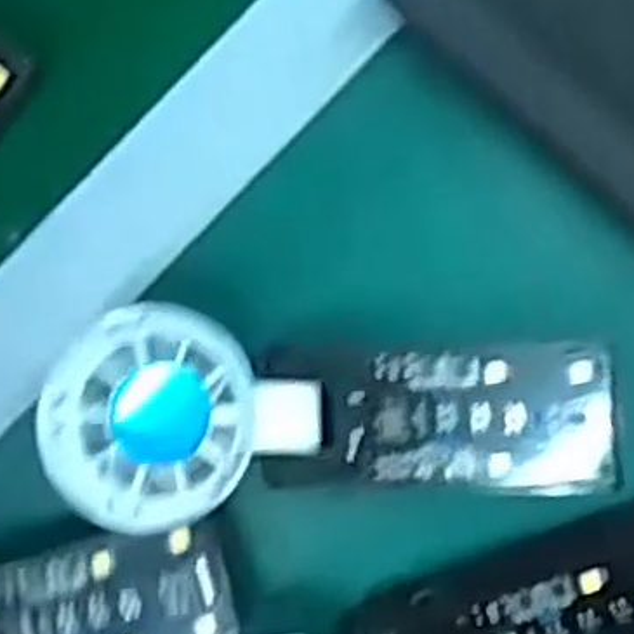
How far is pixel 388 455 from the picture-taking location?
34.5 cm

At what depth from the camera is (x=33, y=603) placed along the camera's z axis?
0.352 meters

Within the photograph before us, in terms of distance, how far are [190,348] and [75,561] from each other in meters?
0.084

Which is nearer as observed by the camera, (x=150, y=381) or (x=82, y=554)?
(x=150, y=381)

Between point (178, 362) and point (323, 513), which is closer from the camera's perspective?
point (178, 362)

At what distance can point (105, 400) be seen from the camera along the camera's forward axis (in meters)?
0.315

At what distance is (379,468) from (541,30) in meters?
0.140

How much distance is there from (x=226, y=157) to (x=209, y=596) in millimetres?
139

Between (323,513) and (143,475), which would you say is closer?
(143,475)

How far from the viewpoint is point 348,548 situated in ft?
1.205

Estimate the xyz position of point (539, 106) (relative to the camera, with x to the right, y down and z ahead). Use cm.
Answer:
(6.8, -6.5, 34.9)

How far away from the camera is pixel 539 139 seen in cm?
35.5

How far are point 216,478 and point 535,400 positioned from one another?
0.098 m

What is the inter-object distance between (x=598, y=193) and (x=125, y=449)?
166 millimetres

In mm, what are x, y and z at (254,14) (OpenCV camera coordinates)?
(-20, -96, 355)

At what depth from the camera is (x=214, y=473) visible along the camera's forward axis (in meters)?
0.322

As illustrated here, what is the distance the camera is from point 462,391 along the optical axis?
0.344 m

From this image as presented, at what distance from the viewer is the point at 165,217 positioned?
37.4 centimetres

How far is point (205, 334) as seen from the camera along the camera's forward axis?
329mm

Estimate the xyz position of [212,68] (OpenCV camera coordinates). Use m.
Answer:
(-0.034, -0.080, 0.361)

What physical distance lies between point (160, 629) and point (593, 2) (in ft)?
0.754
